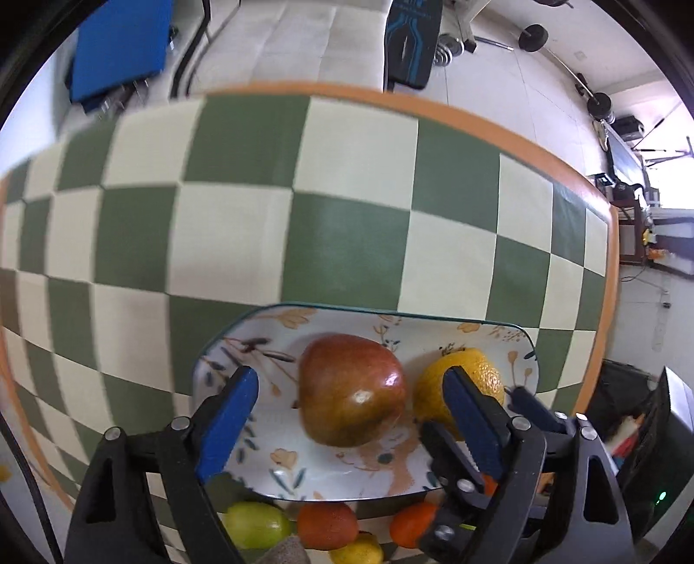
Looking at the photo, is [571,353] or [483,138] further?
[571,353]

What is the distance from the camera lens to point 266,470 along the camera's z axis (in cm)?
16.4

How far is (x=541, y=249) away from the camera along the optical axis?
0.203m

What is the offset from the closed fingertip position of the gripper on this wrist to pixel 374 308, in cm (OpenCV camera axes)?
(1.8, -2.6, 4.8)

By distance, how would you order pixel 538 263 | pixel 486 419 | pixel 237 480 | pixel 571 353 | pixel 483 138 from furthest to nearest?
pixel 571 353 → pixel 538 263 → pixel 483 138 → pixel 237 480 → pixel 486 419

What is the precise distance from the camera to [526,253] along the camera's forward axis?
19.9 cm

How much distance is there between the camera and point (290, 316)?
0.146 meters

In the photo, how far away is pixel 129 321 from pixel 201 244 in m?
0.085

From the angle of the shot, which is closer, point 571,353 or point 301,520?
point 301,520

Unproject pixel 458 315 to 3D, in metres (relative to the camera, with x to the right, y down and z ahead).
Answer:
(0.084, 0.016, 0.192)

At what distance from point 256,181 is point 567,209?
0.302 meters

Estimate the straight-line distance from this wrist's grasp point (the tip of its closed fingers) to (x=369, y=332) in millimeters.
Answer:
34

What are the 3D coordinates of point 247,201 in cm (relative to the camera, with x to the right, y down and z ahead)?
(-6.4, -6.0, 15.3)

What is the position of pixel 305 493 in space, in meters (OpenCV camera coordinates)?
(-0.034, 0.156, 0.164)

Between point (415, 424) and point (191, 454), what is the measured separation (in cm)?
17.5

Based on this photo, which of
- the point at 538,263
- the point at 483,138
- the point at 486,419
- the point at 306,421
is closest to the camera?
the point at 486,419

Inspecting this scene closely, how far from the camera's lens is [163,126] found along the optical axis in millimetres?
130

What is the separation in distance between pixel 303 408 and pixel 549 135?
1.808 meters

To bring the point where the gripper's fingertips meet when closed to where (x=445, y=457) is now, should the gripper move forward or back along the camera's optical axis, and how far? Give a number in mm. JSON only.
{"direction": "back", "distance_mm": 19}

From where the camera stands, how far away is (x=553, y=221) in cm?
20.2

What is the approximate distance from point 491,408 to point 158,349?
0.202 meters

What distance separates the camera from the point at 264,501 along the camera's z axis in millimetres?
185

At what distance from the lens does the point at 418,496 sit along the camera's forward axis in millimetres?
219

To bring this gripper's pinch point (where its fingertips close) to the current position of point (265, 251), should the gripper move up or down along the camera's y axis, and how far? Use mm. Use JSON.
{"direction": "up", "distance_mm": 62}

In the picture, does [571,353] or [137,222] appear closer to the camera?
[137,222]

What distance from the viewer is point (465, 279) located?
7.45 inches

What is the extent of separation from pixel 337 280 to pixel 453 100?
1216 mm
